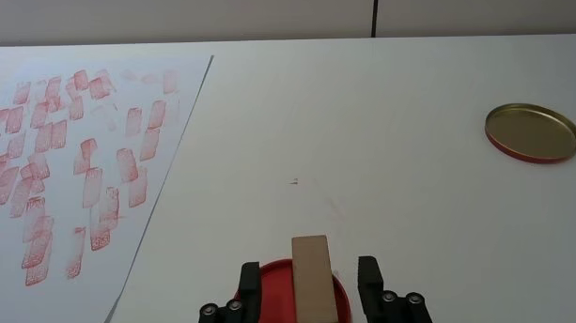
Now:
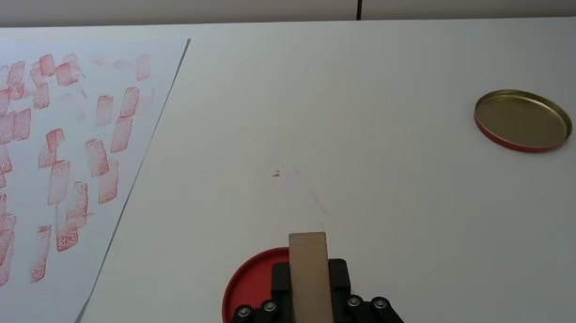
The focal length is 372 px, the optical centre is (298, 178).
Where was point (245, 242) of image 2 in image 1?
[265, 245]
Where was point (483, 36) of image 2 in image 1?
[494, 52]
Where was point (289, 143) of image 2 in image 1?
[307, 153]
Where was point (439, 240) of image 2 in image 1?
[450, 246]
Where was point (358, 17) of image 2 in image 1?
[373, 34]
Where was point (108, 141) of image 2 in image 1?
[137, 150]
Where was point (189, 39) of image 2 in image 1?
[212, 56]
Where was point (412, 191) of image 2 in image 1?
[425, 199]
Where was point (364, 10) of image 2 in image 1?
[378, 28]
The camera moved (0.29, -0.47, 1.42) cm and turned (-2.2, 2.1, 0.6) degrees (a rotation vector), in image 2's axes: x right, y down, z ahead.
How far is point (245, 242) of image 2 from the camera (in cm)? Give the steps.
Match in image 1: (265, 245)
Lens distortion: small
Corrected for the turn = (265, 245) rotated by (2.2, -2.1, -0.6) degrees = (252, 231)
Shift in y = 231 − 242 = -11 px
Pixels from centre = 231 − 178 = 53 px
Depth = (focal length × move down − pixels from centre × move ahead) ÷ shift = (372 × (-0.47) − 53 × 1.42) ÷ (-11) = (-174.84 − 75.26) ÷ (-11) = -250.1 ÷ (-11) = 22.7 cm
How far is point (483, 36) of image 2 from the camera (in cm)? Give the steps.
Match in image 1: (494, 52)
Lens distortion: small
Corrected for the turn = (494, 52) rotated by (2.2, -2.1, -0.6) degrees = (478, 36)
Shift in x = 478 − 483 = -5 px, too small to triangulate
Depth ≈ 35.9 cm
